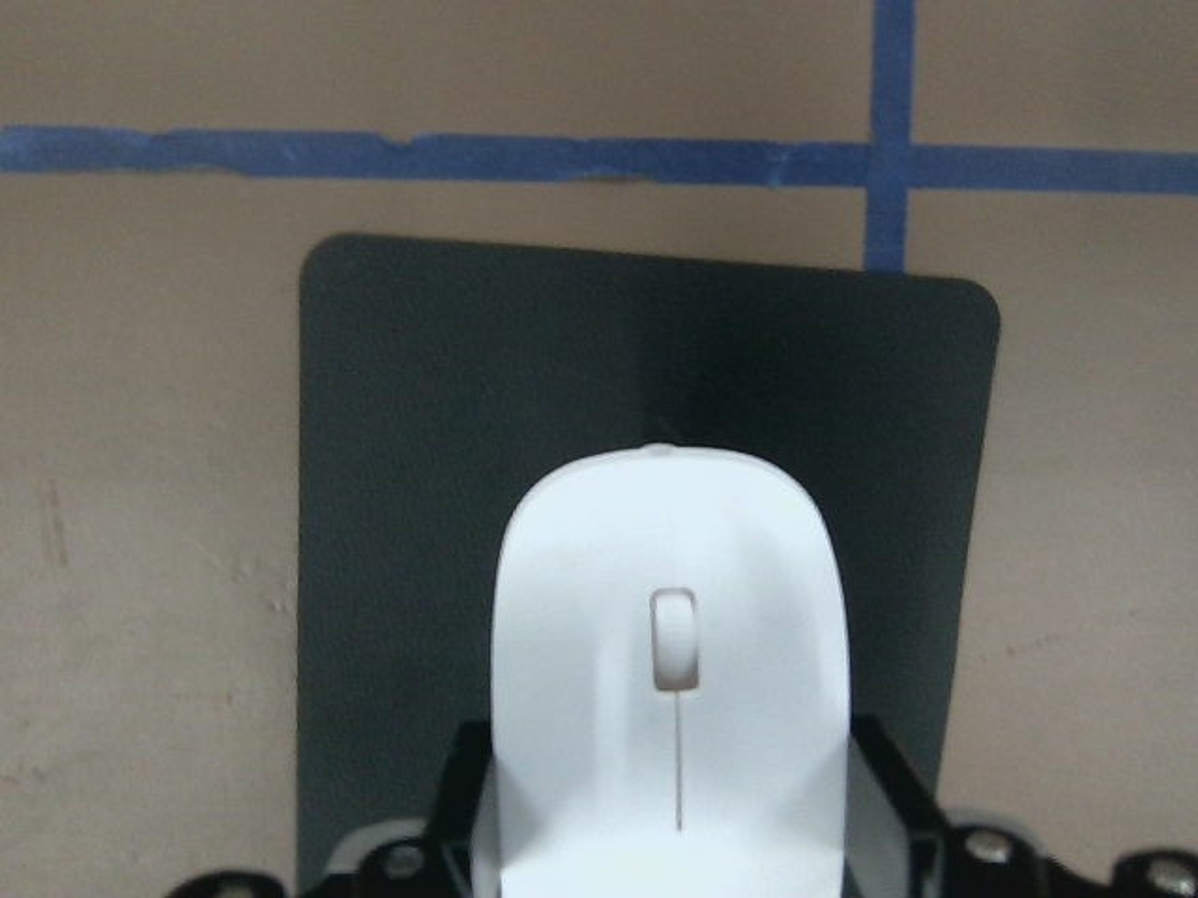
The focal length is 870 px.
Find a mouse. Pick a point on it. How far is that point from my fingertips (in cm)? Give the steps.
Where the fingertips would meet: pixel (666, 762), depth ≈ 16.0 cm
Mouse: pixel (671, 646), depth ≈ 14.3 cm
Forward = object depth - fingertip depth = 14.3 - 16.0 = -1.7 cm
Right of the fingertips ≈ -0.1 cm
Down from the fingertips ≈ -2.5 cm
Total distance = √(forward² + right² + down²) = √((-1.7)² + (-0.1)² + (-2.5)²) = 3.0 cm
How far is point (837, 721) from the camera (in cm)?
14.4
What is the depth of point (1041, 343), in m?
0.210
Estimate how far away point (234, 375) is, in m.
0.195
